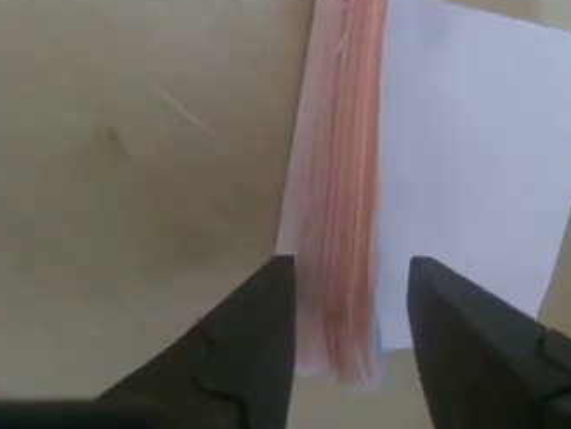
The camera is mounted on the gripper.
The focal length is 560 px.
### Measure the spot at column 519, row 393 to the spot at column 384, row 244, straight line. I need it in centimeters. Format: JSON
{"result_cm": 6.2}

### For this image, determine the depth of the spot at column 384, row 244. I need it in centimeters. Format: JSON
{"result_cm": 12.4}

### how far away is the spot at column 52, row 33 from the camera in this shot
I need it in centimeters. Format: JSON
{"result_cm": 9.3}

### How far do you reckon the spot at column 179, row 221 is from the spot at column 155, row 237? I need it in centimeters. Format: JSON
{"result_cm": 0.5}

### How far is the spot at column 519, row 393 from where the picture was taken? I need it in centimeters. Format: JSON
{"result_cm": 6.4}

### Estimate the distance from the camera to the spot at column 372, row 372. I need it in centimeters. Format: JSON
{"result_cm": 12.0}

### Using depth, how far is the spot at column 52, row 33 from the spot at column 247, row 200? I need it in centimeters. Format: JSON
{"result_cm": 4.6}

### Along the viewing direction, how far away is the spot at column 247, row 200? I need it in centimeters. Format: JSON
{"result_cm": 11.3}

